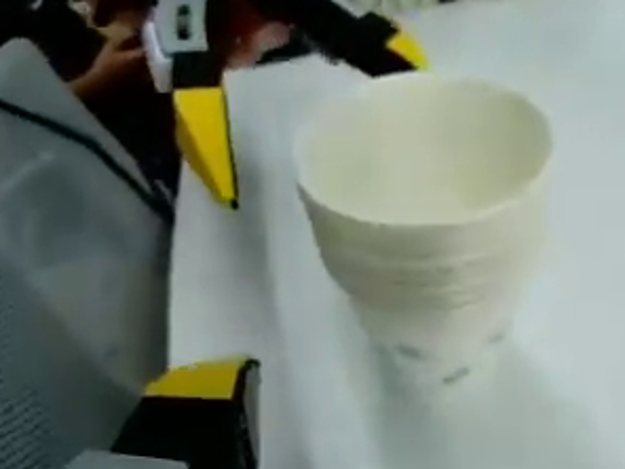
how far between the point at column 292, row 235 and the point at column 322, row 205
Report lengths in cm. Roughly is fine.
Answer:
16 centimeters
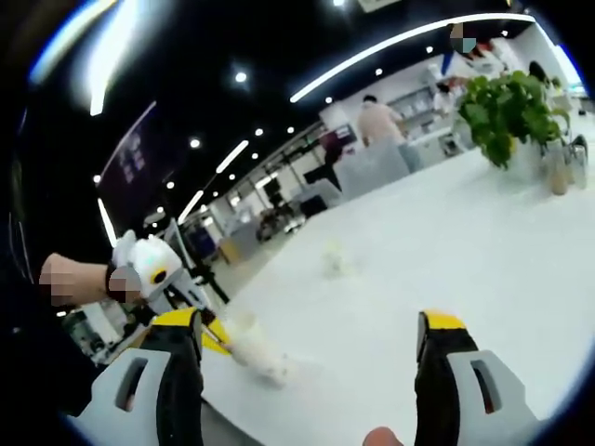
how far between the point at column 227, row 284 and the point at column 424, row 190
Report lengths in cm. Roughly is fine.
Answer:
432 centimeters
